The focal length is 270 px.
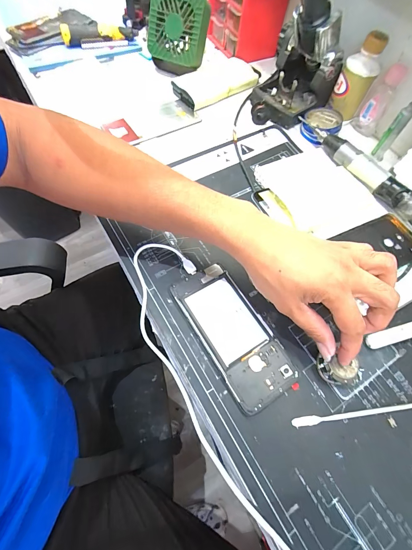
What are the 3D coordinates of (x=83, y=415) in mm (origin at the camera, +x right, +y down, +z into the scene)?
(-182, 208, 397)

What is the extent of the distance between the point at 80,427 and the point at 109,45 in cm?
66.9

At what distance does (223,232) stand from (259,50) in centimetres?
50.2

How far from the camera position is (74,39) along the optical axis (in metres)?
0.495

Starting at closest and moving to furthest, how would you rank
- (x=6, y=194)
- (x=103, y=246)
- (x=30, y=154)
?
1. (x=30, y=154)
2. (x=6, y=194)
3. (x=103, y=246)

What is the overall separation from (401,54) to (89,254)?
1203mm

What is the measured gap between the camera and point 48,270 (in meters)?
0.452

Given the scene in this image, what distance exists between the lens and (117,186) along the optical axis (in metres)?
0.245

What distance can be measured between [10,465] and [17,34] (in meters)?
0.689

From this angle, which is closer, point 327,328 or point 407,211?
point 327,328

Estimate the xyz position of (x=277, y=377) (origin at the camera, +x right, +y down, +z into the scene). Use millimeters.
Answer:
(73, 105, 274)

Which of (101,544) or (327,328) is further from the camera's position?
(101,544)

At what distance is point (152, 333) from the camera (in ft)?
1.002

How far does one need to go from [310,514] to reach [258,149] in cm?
45.4

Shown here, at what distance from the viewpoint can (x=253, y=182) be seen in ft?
1.302

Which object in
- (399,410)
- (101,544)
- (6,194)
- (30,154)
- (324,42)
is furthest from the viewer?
(6,194)

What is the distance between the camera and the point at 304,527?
22.8 centimetres

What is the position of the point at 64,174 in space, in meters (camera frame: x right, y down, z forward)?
(-0.128, -0.091, 0.243)

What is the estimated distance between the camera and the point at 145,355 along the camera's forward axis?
55.3 centimetres

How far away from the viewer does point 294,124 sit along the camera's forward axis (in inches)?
18.03

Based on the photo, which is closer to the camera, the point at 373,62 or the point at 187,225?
the point at 187,225

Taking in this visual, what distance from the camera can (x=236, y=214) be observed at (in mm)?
252

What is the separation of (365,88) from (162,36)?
34.5 centimetres
